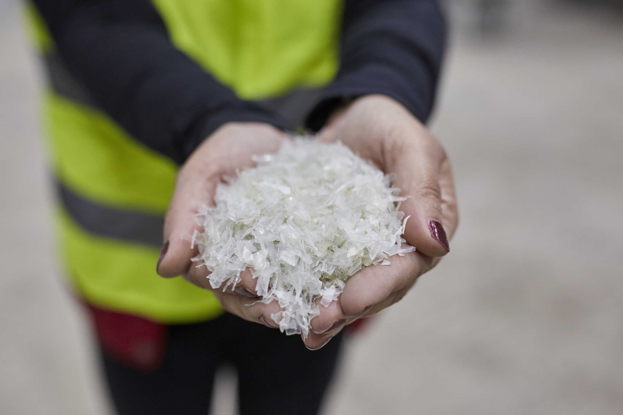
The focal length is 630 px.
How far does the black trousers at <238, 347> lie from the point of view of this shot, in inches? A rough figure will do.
approximately 36 in
